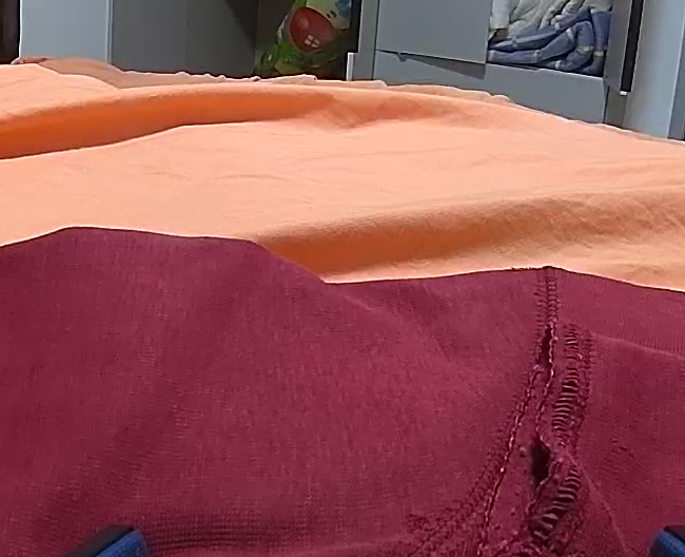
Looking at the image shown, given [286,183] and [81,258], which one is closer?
[81,258]

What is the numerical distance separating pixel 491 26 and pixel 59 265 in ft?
8.60

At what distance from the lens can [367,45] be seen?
103.50 inches

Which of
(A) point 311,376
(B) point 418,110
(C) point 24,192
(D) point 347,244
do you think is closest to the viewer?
(A) point 311,376

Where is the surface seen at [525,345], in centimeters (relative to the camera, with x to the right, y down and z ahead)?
(5.1, 1.8, 21.5)

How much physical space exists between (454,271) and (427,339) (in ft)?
0.28

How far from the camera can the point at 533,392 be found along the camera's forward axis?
0.19 metres

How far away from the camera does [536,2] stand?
101.65 inches

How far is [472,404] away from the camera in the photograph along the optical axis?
0.18 m

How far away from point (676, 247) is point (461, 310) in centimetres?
16.3

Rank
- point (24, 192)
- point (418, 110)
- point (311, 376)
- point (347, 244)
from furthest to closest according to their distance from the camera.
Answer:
point (418, 110) → point (24, 192) → point (347, 244) → point (311, 376)

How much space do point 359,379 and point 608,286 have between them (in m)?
0.11

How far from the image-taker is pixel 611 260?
32.0 cm

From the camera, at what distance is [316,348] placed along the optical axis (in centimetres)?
19.9

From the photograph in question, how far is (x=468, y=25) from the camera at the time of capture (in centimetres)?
265.1

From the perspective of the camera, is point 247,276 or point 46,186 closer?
point 247,276

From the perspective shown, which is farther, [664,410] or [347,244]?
[347,244]

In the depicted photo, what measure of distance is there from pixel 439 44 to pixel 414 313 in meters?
2.64

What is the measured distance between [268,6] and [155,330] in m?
3.56

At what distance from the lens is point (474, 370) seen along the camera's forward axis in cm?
19.6

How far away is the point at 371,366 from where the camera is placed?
19.3 cm

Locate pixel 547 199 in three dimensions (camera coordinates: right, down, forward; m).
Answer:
(0.087, -0.034, 0.326)

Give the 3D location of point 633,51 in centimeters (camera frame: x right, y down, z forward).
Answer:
(95.6, -77.8, 242.1)
